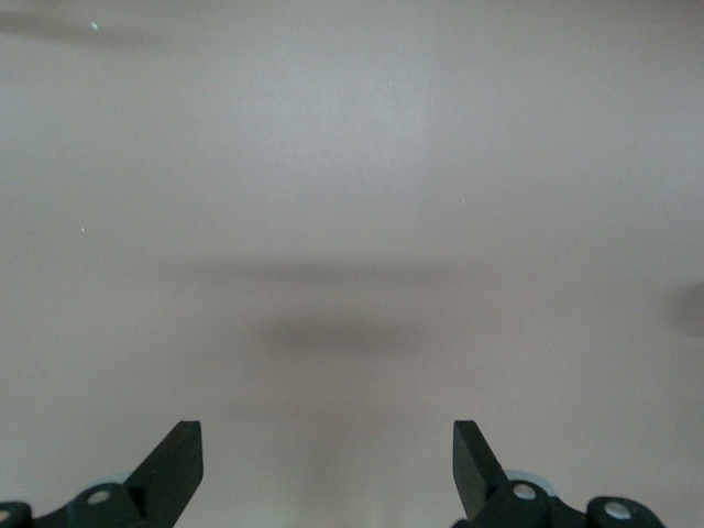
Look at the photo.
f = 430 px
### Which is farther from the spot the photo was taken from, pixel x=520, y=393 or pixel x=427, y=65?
Pixel x=520, y=393.

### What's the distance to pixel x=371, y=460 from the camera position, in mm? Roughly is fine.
642 mm.

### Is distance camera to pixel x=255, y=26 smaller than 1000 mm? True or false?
True.

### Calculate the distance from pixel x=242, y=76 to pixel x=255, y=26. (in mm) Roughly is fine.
59 mm.

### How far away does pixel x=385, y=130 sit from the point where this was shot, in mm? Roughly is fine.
540 mm.

